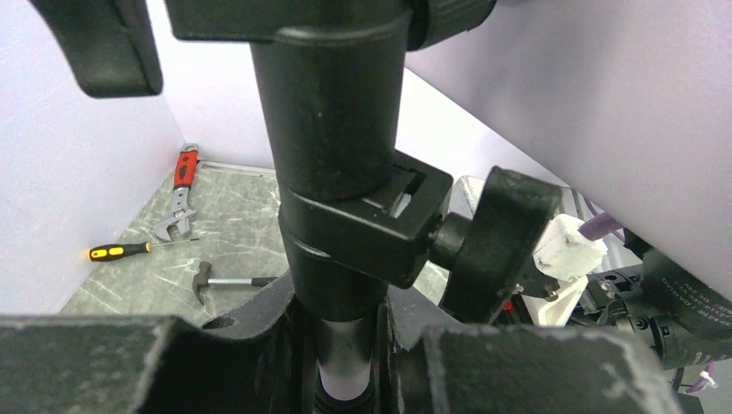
I want to know how far the red wrench at (179, 194) is from the camera. [cm] Answer in JSON.
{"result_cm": 66.4}
Distance between the red wrench at (179, 194) and the black clamp collar at (362, 234) please
[cm] Answer in JSON.
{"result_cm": 67.9}
Determine whether pixel (279, 288) or pixel (410, 244) is closer to the camera. Answer in JSON.
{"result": "pixel (410, 244)"}
Report the depth value at the orange-handled screwdriver at (121, 252). [cm] Answer in JSON.
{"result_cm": 56.9}
What's the camera depth reading for pixel (641, 332)? [cm] Answer in JSON.
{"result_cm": 19.1}
Let me know the depth of the black clamp collar at (362, 234). [cm] Answer in JSON.
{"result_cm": 7.3}
How far apart are pixel (610, 188) and the orange-handled screwdriver at (121, 252) in real space, point to point? [cm] Answer in JSON.
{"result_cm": 65.3}
Estimate how far from the lens pixel (211, 58) is. [cm] Answer in JSON.
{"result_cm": 60.9}
